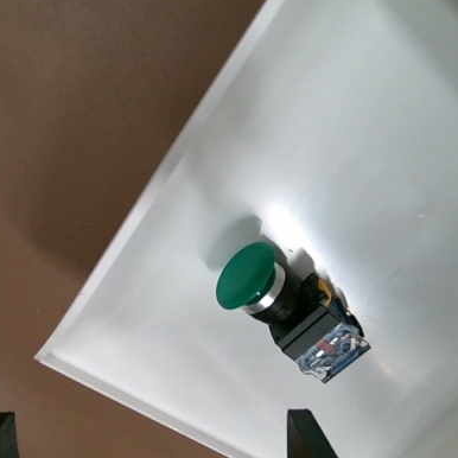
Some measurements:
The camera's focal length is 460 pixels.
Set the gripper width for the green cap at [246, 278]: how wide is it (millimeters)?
roughly 37 millimeters

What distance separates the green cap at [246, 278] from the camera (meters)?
roughly 0.220 meters

